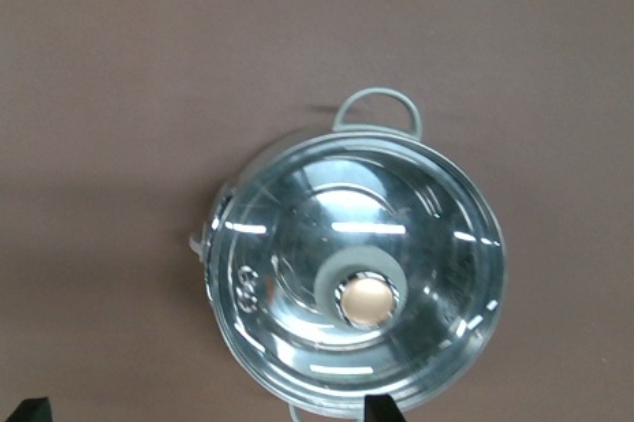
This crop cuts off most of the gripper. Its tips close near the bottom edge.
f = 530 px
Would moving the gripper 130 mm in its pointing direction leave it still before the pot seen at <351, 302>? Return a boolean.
True
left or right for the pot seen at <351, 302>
right
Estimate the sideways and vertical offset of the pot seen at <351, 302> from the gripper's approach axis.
91 mm to the right, 31 mm down
